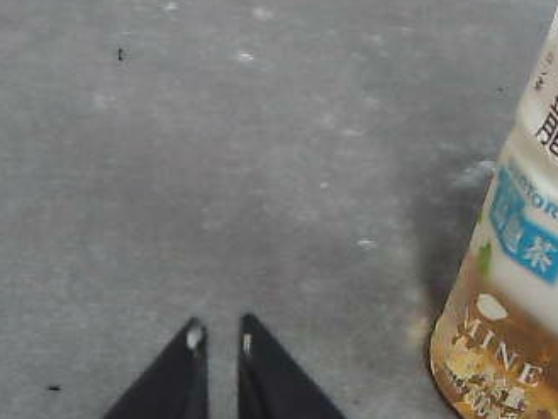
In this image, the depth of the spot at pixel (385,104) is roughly 44.7 cm.
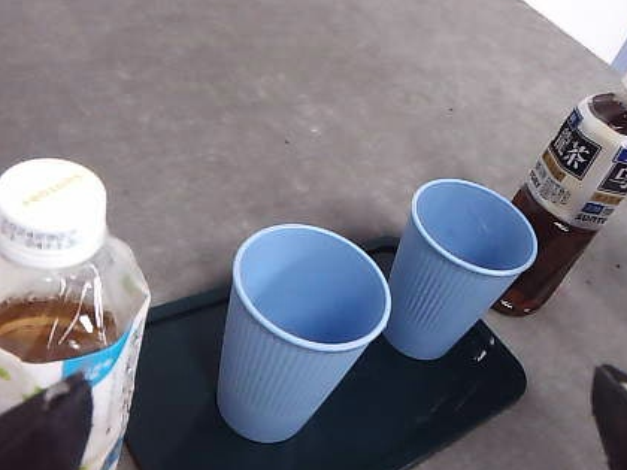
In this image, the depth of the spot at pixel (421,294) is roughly 42.5 cm.
